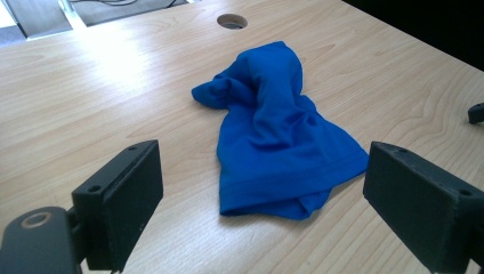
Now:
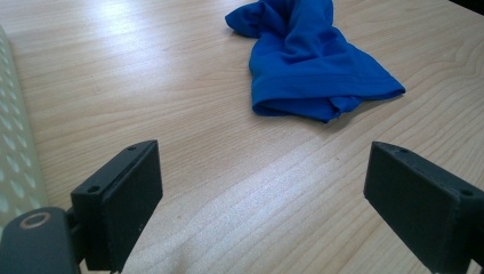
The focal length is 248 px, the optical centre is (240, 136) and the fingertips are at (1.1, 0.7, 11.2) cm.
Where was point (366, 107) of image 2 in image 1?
[337, 190]
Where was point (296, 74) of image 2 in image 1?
[264, 175]
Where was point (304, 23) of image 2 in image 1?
[270, 107]
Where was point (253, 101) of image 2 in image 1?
[221, 206]
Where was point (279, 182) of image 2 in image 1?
out of view
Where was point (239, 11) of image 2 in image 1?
[204, 88]
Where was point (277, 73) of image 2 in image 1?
[246, 174]
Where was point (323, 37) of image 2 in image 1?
[291, 119]
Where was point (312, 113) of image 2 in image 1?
[281, 213]
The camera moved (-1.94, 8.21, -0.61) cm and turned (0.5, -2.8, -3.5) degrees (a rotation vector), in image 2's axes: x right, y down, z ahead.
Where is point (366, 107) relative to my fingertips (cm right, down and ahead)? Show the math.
In image 1: (337, 190)
Lens distortion: small
Without the rotation = (337, 190) rotated by (-0.5, 2.8, 3.5) degrees = (348, 200)
Parallax in y = 200 − 107 = 93 px
Pixels from centre = 200 − 136 = 64 px
Depth = (focal length × move down − pixels from centre × move ahead) / parallax = (248 × 8.21 − 64 × (-0.61)) / 93 = (2036.08 − (-39.04)) / 93 = 2075.12 / 93 = 22.3 cm
Right of the camera = (x − centre x) × depth / focal length = (366 − 240) × 22.3 / 248 = 11.3 cm
Down from the camera = (y − centre y) × depth / focal length = (107 − 136) × 22.3 / 248 = -2.6 cm
Offset = (right, down, depth) − fingertips = (11.3, -2.6, 22.3) − (1.1, 0.7, 11.2) = (10.2, -3.3, 11.1) cm
Between the fingers? no
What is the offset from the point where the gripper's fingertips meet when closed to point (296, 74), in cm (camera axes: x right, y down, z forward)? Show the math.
In image 1: (264, 175)
Lens distortion: small
Without the rotation = (264, 175) rotated by (-0.5, 2.8, 3.5) degrees = (274, 179)
Parallax in y = 179 − 74 = 105 px
Pixels from centre = 179 − 136 = 43 px
Depth = (focal length × move down − pixels from centre × move ahead) / parallax = (248 × 8.21 − 43 × (-0.61)) / 105 = (2036.08 − (-26.23)) / 105 = 2062.31 / 105 = 19.6 cm
Right of the camera = (x − centre x) × depth / focal length = (296 − 240) × 19.6 / 248 = 4.4 cm
Down from the camera = (y − centre y) × depth / focal length = (74 − 136) × 19.6 / 248 = -4.9 cm
Offset = (right, down, depth) − fingertips = (4.4, -4.9, 19.6) − (1.1, 0.7, 11.2) = (3.3, -5.6, 8.4) cm
Between the fingers? no
